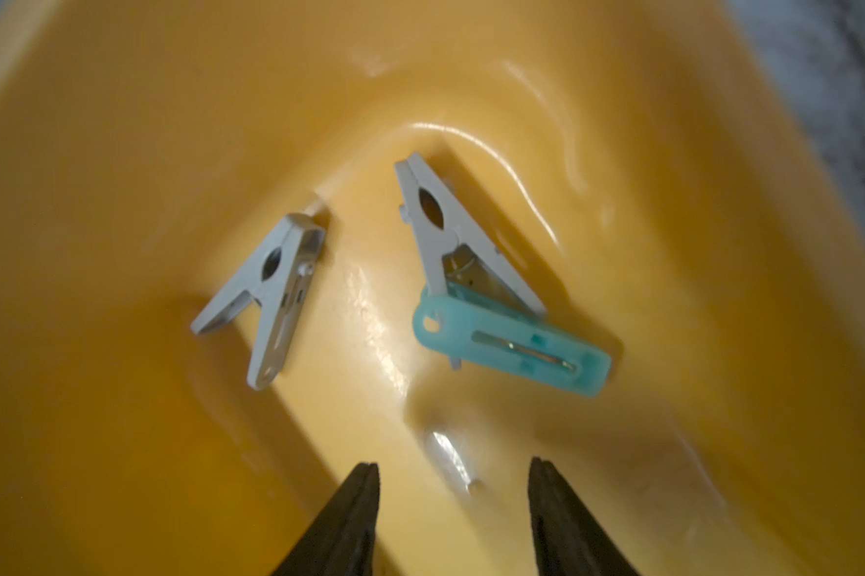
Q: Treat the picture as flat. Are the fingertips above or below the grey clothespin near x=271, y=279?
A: below
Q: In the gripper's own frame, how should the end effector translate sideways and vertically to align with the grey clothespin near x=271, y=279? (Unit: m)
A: 0.06 meters to the left, 0.05 meters up
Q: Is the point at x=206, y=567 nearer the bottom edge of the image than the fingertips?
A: yes
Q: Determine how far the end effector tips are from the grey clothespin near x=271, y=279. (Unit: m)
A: 0.08 meters
